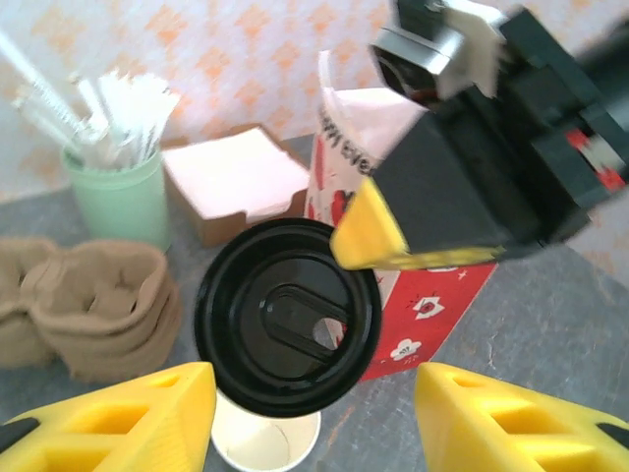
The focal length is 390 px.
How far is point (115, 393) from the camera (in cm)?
7.3
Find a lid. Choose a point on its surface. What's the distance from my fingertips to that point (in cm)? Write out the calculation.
Where the fingertips would meet: at (314, 380), depth ~ 9.4 cm
Lid: at (269, 289), depth ~ 18.6 cm
Forward = object depth - fingertip depth = 18.6 - 9.4 = 9.2 cm
Right of the fingertips ~ -2.0 cm
Down from the fingertips ~ -0.9 cm
Straight-line distance = sqrt(forward**2 + right**2 + down**2) = sqrt(9.2**2 + (-2.0)**2 + (-0.9)**2) = 9.5 cm
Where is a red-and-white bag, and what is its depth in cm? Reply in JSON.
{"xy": [420, 331], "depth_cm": 40.7}
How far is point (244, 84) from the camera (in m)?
0.704
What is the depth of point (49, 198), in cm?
59.2
